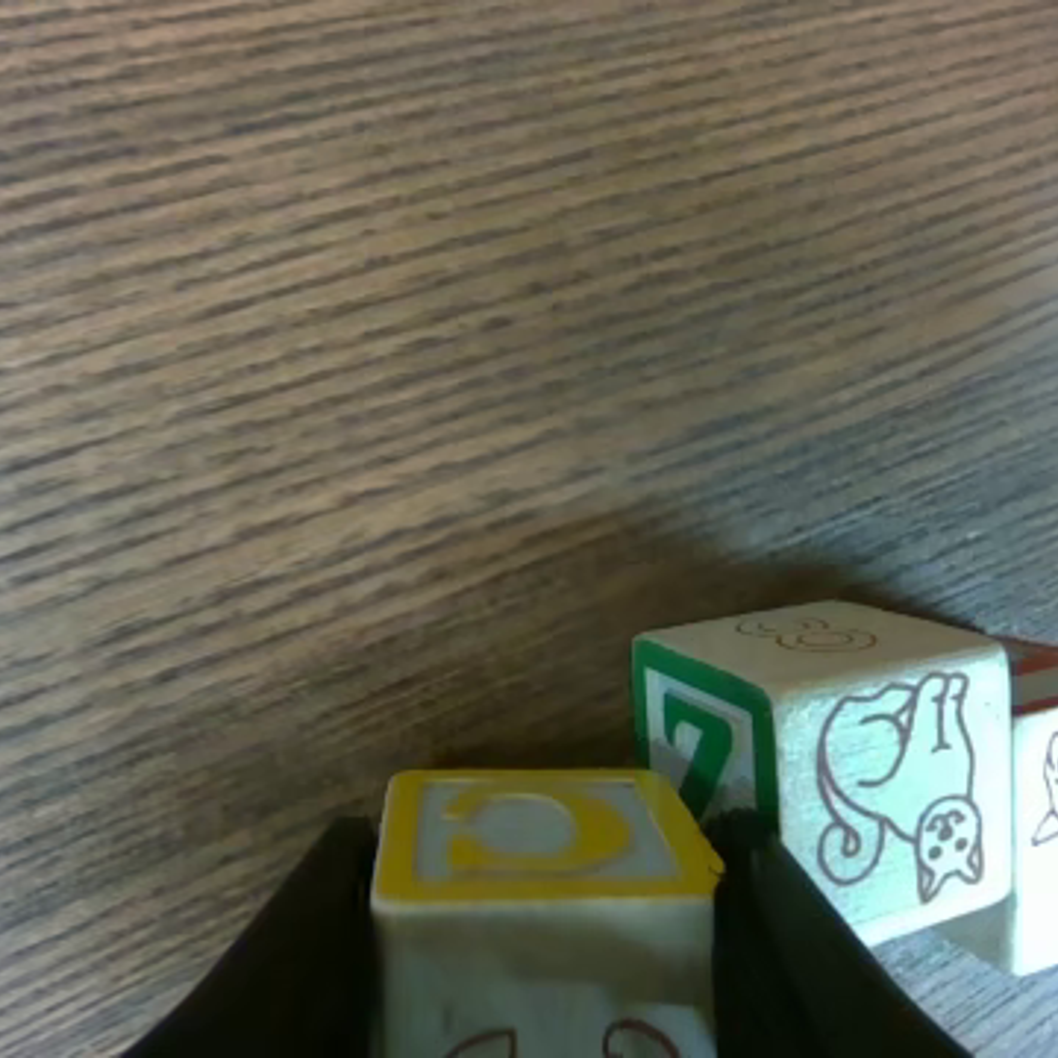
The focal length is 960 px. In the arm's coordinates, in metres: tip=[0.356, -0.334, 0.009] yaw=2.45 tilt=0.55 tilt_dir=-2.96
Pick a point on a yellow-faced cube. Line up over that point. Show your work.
Yellow-faced cube: pixel (542, 894)
Going straight down, the gripper lands at: (547, 869)
Offset right in the image ≈ -0.007 m
Offset up in the image ≈ 0.006 m (as if seen from straight overhead; perspective puts the point's pixel below the landing spot)
Image right, in the arm's axes = (cos(yaw), sin(yaw)) = (cos(2.45), sin(2.45)) = (-0.770, 0.638)
Image up, in the arm's axes = (-sin(yaw), cos(yaw)) = (-0.638, -0.770)
Move = offset right × image right + offset up × image up = -0.007 × (-0.770, 0.638) + 0.006 × (-0.638, -0.770) = (0.002, -0.009) m
Goal = tip + move = (0.356, -0.334) + (0.002, -0.009) = (0.358, -0.343) m
Distance to move = √(0.002² + (-0.009)²) = 0.009 m
Lined up before the move (within 0.02 m)? 0.009 < 0.02, so yes
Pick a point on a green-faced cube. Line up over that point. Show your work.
Green-faced cube: pixel (824, 706)
Going straight down, the gripper lands at: (547, 869)
Offset right in the image ≈ 0.024 m
Offset up in the image ≈ 0.018 m
Image right, in the arm's axes = (cos(yaw), sin(yaw)) = (cos(2.45), sin(2.45)) = (-0.770, 0.638)
Image up, in the arm's axes = (-sin(yaw), cos(yaw)) = (-0.638, -0.770)
Move = offset right × image right + offset up × image up = 0.024 × (-0.770, 0.638) + 0.018 × (-0.638, -0.770) = (-0.030, 0.001) m
Goal = tip + move = (0.356, -0.334) + (-0.030, 0.001) = (0.326, -0.333) m
Distance to move = √((-0.030)² + 0.001²) = 0.030 m
Lined up before the move (within 0.02 m)? 0.030 ≥ 0.02, so no
